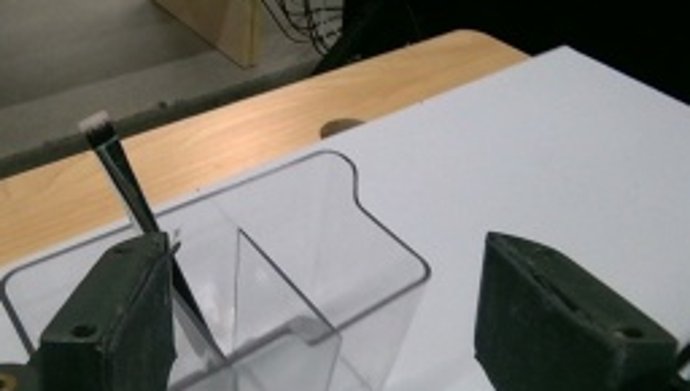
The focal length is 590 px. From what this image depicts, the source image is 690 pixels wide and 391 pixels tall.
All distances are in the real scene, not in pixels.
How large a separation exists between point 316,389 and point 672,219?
0.30 meters

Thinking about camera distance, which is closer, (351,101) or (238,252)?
(238,252)

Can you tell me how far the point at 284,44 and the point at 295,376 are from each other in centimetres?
178.2

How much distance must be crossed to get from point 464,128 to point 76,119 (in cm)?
123.9

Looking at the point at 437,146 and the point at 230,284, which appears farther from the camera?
the point at 437,146

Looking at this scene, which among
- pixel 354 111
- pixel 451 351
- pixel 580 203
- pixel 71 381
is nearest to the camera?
pixel 71 381

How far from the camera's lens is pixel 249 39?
1687 mm

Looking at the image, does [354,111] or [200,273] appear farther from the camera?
[354,111]

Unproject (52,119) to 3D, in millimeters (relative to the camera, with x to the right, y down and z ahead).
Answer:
(-735, -192, 1403)

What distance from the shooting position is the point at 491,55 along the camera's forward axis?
603 millimetres

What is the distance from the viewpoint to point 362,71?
1.770ft

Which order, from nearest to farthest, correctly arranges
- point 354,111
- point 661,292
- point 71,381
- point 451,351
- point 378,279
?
1. point 71,381
2. point 378,279
3. point 451,351
4. point 661,292
5. point 354,111

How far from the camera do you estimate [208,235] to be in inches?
8.02

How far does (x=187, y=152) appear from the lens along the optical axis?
411mm

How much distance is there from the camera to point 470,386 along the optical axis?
0.904 ft

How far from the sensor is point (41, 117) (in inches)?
55.21

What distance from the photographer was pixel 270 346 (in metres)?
0.15

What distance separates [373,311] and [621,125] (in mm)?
371

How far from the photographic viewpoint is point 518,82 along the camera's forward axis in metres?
0.52

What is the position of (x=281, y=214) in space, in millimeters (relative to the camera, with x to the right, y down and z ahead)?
(-25, 7, 224)

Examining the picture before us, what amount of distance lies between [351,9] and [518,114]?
1162 millimetres

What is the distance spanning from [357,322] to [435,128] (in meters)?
0.28

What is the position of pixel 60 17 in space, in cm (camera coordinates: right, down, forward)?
(-91.5, -57.5, 182.0)
